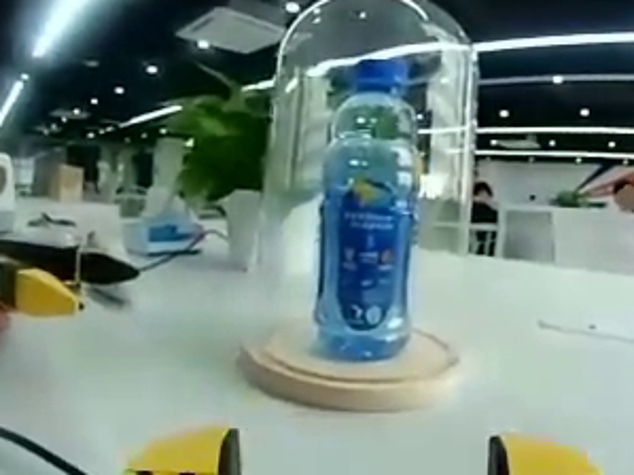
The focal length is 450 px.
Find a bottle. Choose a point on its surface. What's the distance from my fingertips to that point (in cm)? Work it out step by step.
Where the fingertips would meet: pixel (405, 406), depth ≈ 12.8 cm
Bottle: pixel (361, 314), depth ≈ 29.4 cm
Ahead = object depth - fingertip depth = 29.4 - 12.8 = 16.6 cm
Right of the fingertips ≈ -1.6 cm
Down from the fingertips ≈ 0.5 cm
Total distance = √(ahead² + right² + down²) = √(16.6² + (-1.6)² + 0.5²) = 16.7 cm
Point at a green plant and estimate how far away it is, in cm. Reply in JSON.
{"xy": [225, 128], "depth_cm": 54.7}
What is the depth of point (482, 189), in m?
4.53
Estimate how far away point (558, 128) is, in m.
4.90
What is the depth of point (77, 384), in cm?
22.3
